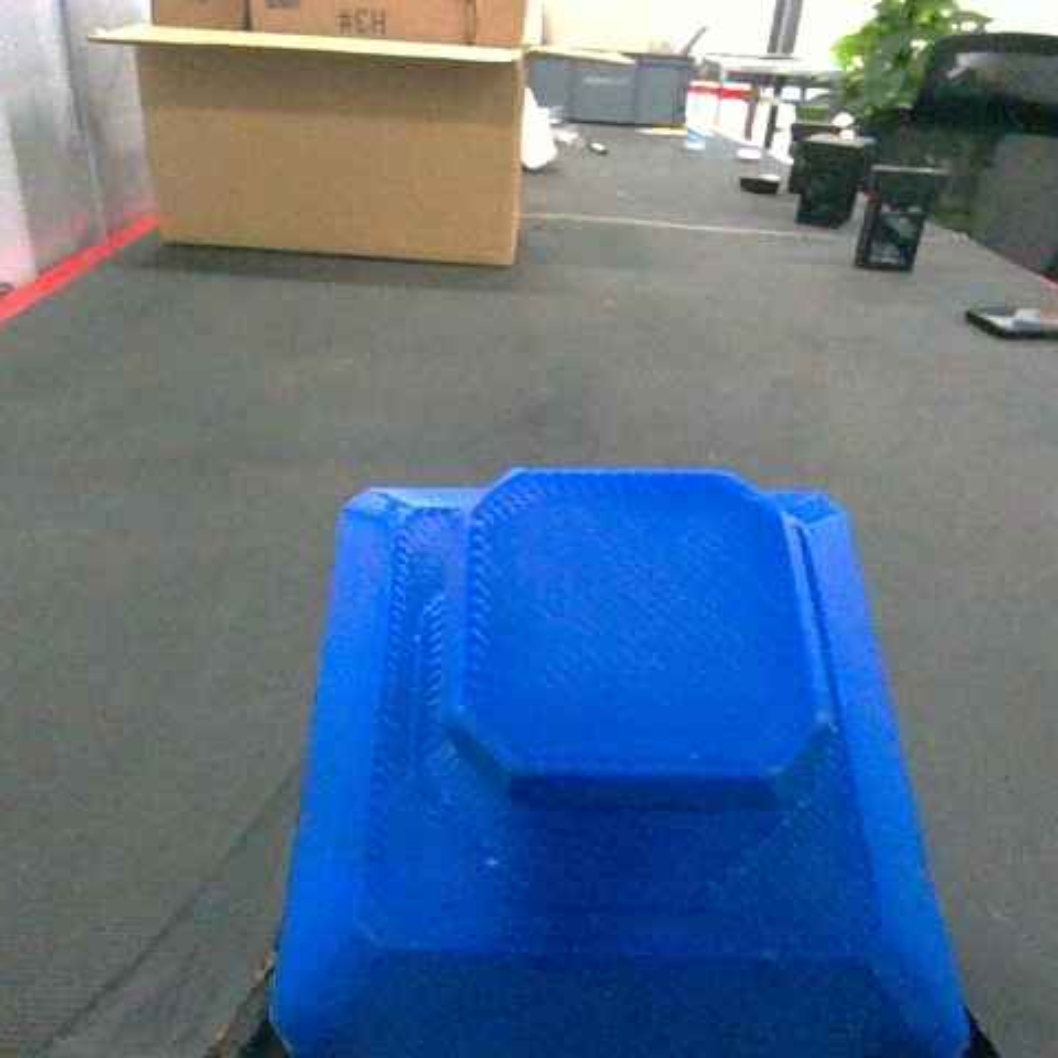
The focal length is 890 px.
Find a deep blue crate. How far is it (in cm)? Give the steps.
Position in the image: (624, 860)
Opposite edges: (309, 764), (902, 764)
Span in pixels = 902 - 309 = 593 px
Real span ≈ 4.4 cm
Depth = focal length * real span / span in pixels = 890 * 4.4 / 593 = 6.6 cm
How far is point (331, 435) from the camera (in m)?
0.690
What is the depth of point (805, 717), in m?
0.063
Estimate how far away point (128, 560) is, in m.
0.521
